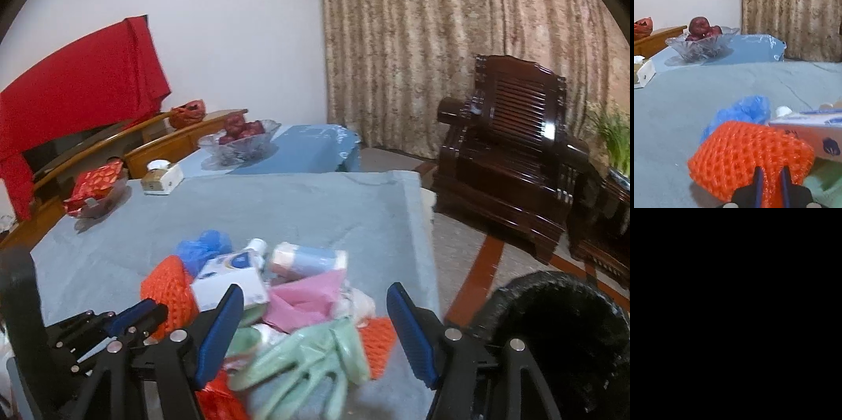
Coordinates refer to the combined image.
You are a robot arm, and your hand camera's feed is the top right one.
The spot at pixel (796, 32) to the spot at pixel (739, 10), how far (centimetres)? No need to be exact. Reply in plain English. Straight-line distance, the spot at pixel (796, 32) to the spot at pixel (739, 10): 86 centimetres.
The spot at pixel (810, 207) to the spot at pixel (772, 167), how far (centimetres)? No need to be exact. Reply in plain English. Straight-line distance, the spot at pixel (810, 207) to the spot at pixel (772, 167): 6 centimetres.
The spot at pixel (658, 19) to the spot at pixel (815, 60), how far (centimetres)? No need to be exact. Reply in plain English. Straight-line distance, the spot at pixel (658, 19) to the spot at pixel (815, 60): 179 centimetres.
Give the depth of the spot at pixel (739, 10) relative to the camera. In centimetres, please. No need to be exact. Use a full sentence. The estimated depth of the spot at pixel (739, 10) from the camera is 237 centimetres.
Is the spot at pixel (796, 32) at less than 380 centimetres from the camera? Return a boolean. True
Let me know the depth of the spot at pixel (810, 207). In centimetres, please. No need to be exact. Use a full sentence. The z-distance from the camera to the spot at pixel (810, 207) is 7 centimetres.
